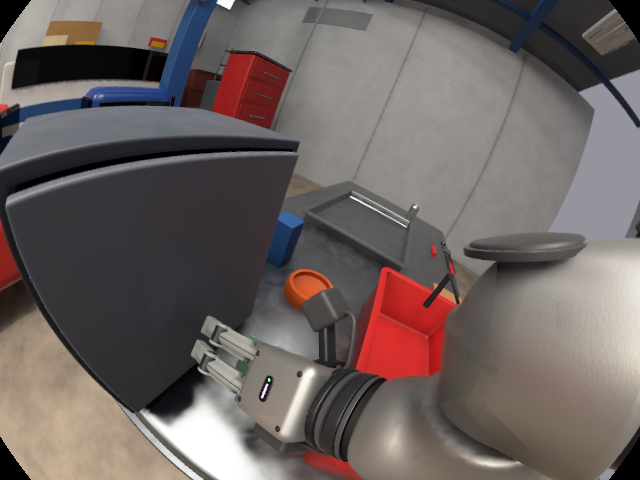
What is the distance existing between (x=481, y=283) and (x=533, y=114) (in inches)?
204.64

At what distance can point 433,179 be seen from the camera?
3776 millimetres

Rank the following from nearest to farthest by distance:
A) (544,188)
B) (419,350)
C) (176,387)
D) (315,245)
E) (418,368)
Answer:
(176,387) → (418,368) → (419,350) → (315,245) → (544,188)

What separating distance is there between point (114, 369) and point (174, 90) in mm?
3471

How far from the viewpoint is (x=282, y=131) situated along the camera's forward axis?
469.7 centimetres

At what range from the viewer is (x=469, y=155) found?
3327 millimetres

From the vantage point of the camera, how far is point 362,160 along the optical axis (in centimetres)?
420.8

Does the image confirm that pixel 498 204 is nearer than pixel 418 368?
No

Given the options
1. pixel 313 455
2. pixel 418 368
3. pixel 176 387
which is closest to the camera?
pixel 313 455

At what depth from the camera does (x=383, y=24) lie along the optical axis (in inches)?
117.01

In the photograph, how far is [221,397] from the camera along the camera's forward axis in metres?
0.265

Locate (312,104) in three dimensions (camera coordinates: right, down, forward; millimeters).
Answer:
(-159, -2877, 4215)

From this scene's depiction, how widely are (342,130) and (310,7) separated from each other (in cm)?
341.8

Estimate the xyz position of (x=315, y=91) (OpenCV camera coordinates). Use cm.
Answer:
(-9.5, -314.5, 408.4)

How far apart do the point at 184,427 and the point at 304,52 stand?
573.0 cm

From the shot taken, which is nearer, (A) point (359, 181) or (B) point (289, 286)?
(B) point (289, 286)

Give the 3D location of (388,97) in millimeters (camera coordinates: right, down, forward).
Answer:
(1297, -2699, 3565)

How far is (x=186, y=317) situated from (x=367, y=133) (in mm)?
4489

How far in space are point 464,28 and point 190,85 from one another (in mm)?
6132

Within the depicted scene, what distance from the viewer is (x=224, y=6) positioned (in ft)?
10.485

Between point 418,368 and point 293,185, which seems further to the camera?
point 293,185

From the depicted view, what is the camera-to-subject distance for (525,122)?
256.4cm

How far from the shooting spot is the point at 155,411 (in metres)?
0.195
